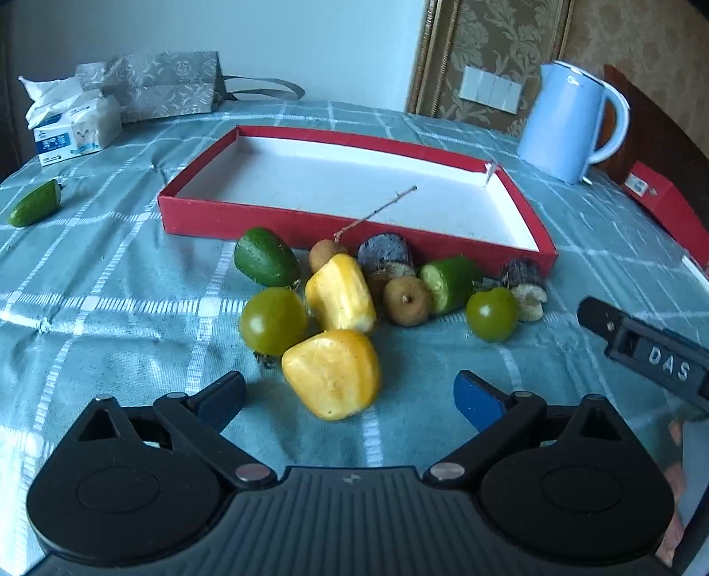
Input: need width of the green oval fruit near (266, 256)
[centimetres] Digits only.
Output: 3.1
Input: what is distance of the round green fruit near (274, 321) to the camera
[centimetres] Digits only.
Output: 15.3
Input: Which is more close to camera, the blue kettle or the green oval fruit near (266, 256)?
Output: green oval fruit
